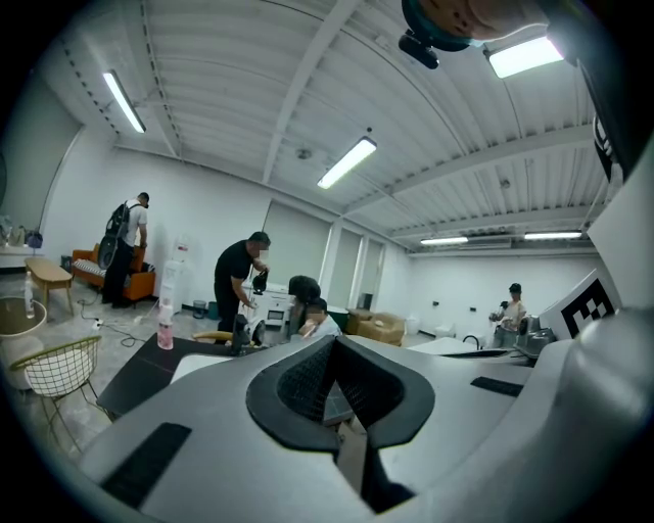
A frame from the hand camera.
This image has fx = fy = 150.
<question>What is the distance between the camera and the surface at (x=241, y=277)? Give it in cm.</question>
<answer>~145.6 cm</answer>
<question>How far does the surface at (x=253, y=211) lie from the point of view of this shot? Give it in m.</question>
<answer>~2.905 m</answer>
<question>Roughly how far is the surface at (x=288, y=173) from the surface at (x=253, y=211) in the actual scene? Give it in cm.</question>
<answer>~105.7 cm</answer>
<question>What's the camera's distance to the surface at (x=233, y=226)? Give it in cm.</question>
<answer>~272.5 cm</answer>
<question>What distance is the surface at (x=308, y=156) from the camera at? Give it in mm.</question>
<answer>~1665 mm</answer>
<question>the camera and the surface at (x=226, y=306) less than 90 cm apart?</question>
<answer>no</answer>
